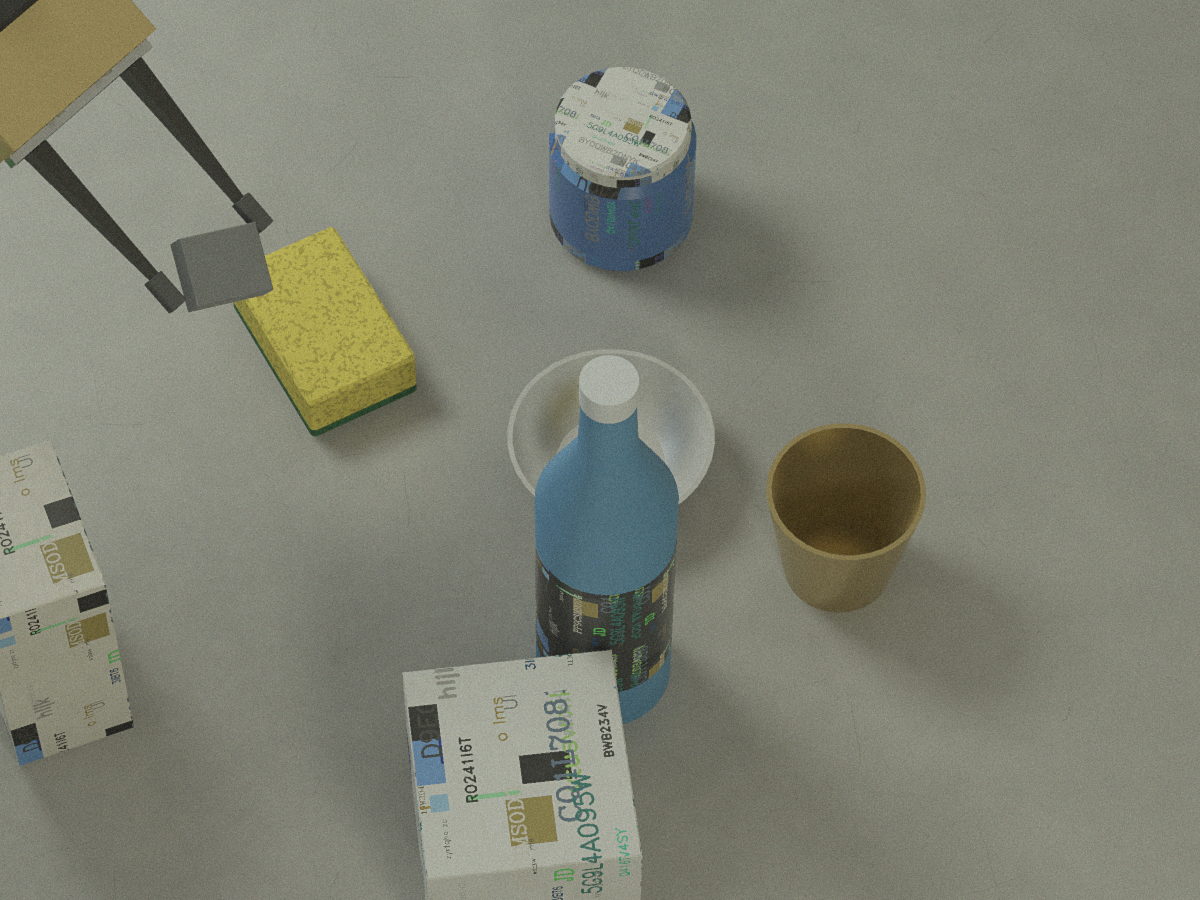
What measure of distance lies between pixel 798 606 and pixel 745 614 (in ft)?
0.101

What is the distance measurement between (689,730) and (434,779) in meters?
0.189

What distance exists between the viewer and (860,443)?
7.236 ft

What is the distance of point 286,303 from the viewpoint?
2.293 meters

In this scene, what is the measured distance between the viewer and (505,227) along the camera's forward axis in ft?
7.770

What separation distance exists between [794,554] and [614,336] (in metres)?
0.221

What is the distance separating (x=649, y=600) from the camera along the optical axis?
2083mm

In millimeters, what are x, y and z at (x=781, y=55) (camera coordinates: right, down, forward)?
(113, -247, 2439)

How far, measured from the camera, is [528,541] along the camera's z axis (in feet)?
7.391

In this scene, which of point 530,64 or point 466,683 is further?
point 530,64

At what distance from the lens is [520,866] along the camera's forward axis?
203.5 cm

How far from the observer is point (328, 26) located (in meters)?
2.448

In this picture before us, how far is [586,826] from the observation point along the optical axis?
6.717 ft

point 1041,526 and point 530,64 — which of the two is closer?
point 1041,526

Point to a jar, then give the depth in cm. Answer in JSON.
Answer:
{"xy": [622, 169], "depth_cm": 226.9}

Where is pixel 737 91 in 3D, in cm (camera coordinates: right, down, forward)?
(8.5, -22.3, 242.4)

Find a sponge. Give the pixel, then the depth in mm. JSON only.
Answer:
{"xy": [328, 334], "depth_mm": 2282}

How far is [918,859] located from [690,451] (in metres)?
0.282

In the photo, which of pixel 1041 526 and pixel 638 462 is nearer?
pixel 638 462
